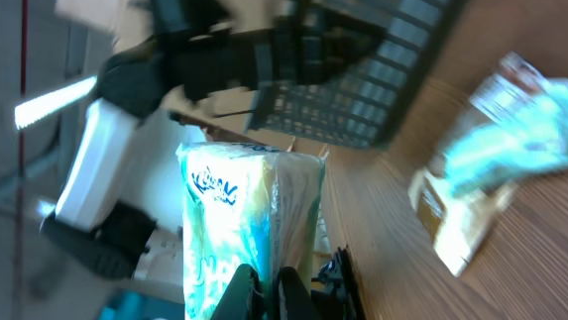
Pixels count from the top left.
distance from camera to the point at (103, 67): 32cm
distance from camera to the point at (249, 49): 31cm
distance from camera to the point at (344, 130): 60cm
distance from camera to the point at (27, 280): 360cm
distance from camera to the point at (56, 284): 381cm
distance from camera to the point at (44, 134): 321cm
